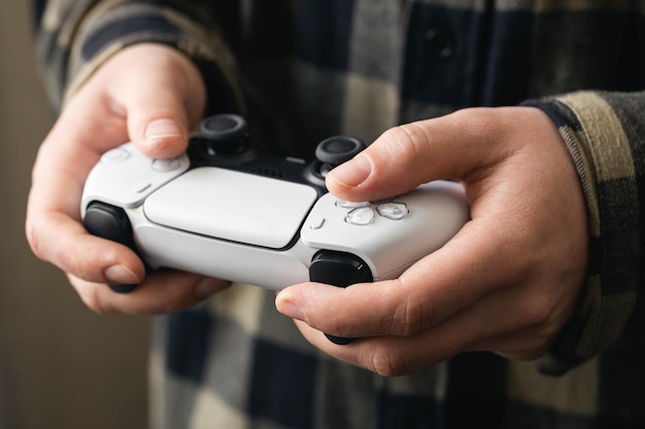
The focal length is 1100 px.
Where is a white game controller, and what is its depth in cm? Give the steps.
Pixel: (263, 213)
Endpoints: (83, 194), (454, 231)
Size in pixels = √((454 - 83)² + (231 - 194)²) = 373 px
Physical size ≈ 14.8 cm
Depth = focal length × physical size / size in pixels = 1100 × 14.8 / 373 = 43.6 cm
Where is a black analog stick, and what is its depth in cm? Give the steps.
Pixel: (337, 151)
Endpoints: (318, 161), (361, 140)
Size in pixels = √((361 - 318)² + (161 - 140)²) = 48 px
Physical size ≈ 1.9 cm
Depth = focal length × physical size / size in pixels = 1100 × 1.9 / 48 = 43.5 cm
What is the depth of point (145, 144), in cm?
46.0
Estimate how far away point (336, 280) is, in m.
0.411
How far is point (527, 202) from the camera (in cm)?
41.6
